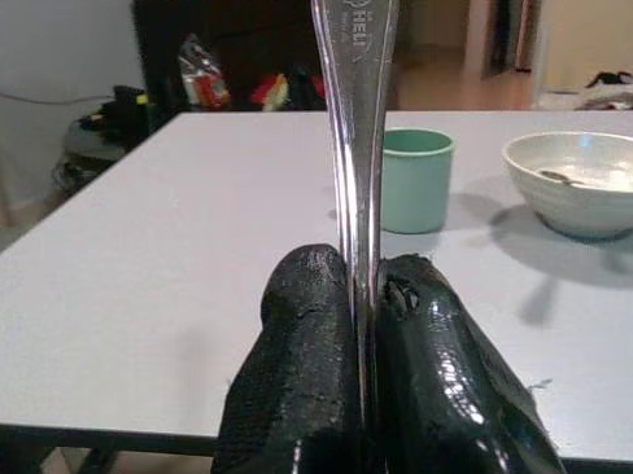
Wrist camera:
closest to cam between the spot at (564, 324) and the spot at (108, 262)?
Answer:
spot at (564, 324)
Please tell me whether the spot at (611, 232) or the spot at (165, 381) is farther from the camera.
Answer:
spot at (611, 232)
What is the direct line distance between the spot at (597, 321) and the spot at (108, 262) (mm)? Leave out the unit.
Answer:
383
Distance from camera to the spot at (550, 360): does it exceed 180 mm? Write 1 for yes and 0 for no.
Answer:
1
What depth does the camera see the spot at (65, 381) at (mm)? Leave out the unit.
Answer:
325
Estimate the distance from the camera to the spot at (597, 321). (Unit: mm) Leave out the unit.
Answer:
352
